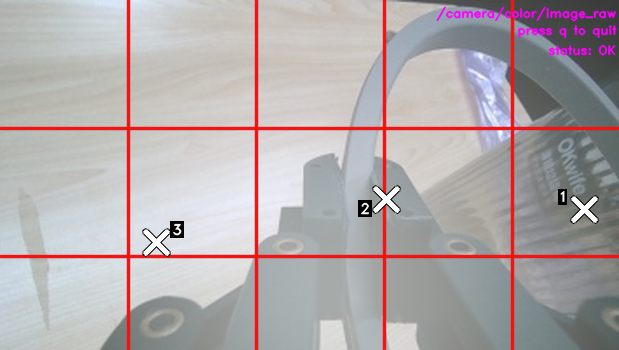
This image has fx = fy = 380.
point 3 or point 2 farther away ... Point 3
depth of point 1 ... 23.3 cm
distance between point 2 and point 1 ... 21.6 cm
